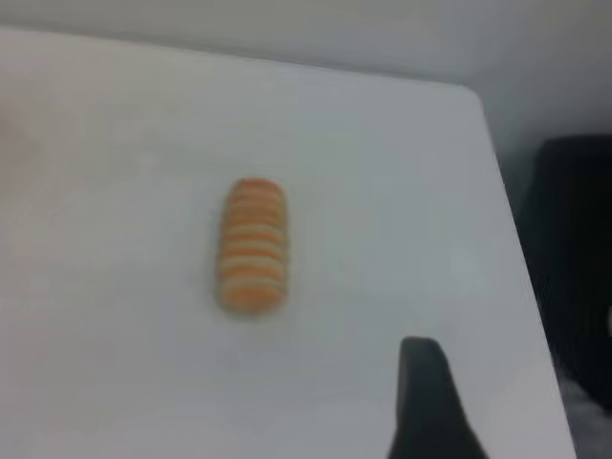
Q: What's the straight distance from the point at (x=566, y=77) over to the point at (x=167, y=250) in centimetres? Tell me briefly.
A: It's about 57.3 cm.
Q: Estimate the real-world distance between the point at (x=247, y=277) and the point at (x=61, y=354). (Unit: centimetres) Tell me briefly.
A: About 15.5 cm.
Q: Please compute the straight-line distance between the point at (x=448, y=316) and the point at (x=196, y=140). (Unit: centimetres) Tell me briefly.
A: Around 31.9 cm, point to point.
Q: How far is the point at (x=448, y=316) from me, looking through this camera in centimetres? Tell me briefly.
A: Looks like 53.2 cm.
